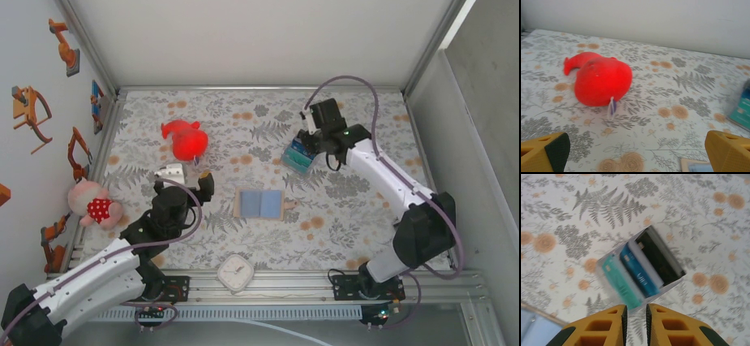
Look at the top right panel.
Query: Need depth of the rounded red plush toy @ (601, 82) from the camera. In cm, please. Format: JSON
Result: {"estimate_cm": 25.9}
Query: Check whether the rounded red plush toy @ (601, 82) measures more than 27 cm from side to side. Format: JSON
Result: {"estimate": false}
